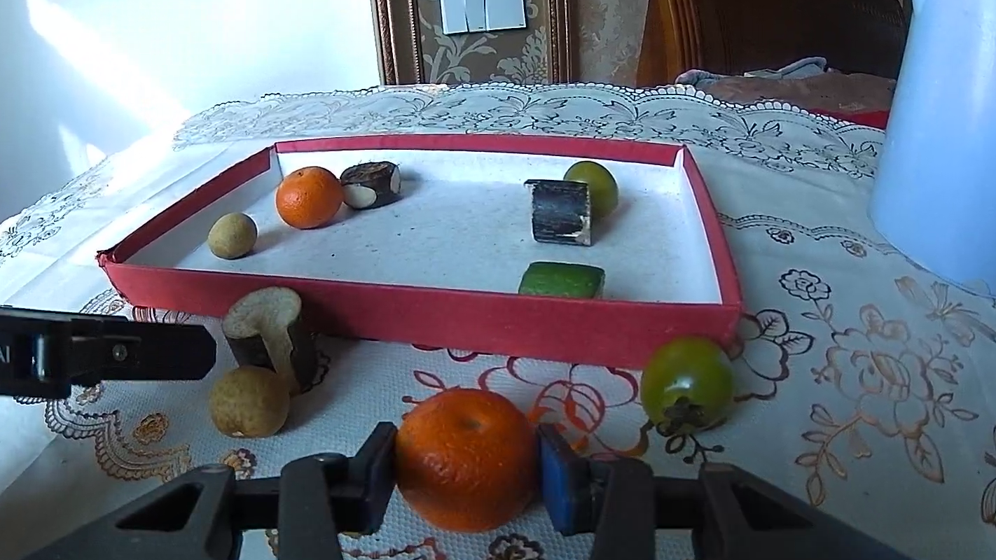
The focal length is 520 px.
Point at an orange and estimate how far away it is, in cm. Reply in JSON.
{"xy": [467, 474], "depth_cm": 11.8}
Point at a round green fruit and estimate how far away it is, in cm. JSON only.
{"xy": [689, 376], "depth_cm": 15.7}
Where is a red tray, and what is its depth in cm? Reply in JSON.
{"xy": [604, 332], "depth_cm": 18.7}
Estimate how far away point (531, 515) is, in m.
0.151
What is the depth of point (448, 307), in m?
0.197
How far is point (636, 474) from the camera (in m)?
0.087
